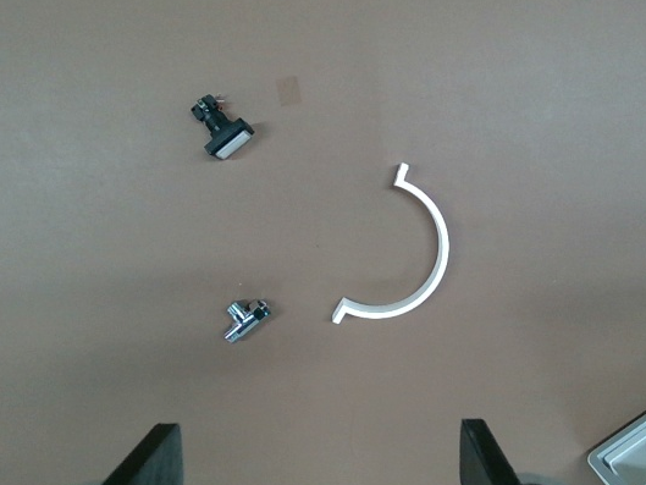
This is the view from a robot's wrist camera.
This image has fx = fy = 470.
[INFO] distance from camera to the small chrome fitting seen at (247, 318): 540 mm
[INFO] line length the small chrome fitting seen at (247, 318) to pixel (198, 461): 201 mm
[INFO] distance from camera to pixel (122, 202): 547 mm
